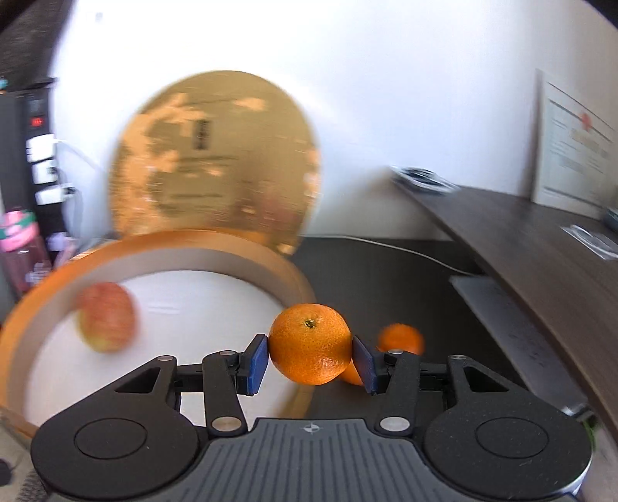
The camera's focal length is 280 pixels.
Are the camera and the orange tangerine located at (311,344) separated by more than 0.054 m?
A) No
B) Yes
B
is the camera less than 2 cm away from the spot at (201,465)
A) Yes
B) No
B
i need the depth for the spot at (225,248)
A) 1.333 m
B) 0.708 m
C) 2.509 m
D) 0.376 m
D
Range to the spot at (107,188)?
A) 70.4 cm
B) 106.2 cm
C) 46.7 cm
C
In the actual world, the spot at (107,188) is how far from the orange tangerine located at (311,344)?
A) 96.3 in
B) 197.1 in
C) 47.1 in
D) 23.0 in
D
